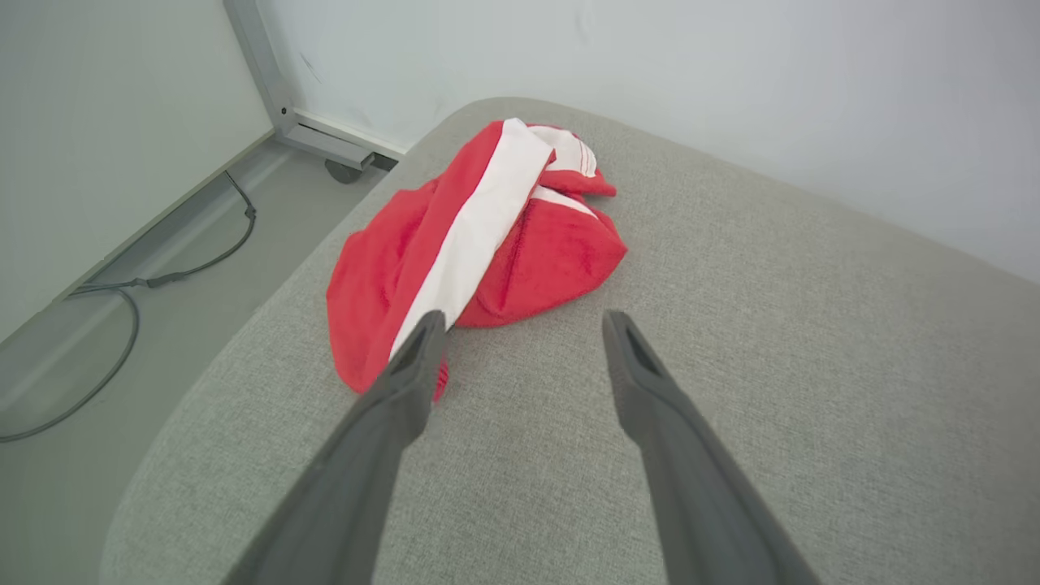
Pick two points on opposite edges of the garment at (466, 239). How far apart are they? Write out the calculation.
Real span ≈ 20.7 cm
Opposite edges: (326, 302), (604, 179)
Span in pixels = sqrt((604 - 326)^2 + (302 - 179)^2) = 304 px
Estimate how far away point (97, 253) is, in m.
0.538
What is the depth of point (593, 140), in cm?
35.8
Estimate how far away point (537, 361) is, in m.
0.224
